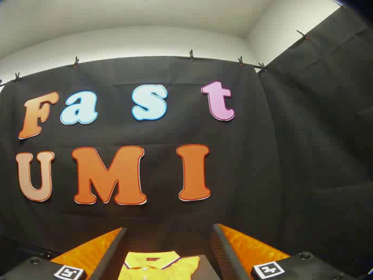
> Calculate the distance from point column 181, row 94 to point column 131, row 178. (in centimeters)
65.4 cm.
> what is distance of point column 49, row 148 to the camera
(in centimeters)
78.9 cm.
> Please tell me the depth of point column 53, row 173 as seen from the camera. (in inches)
29.4 in.
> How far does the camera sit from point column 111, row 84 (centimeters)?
102.0 cm.
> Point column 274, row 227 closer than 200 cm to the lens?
Yes.
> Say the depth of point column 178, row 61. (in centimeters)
120.6 cm.
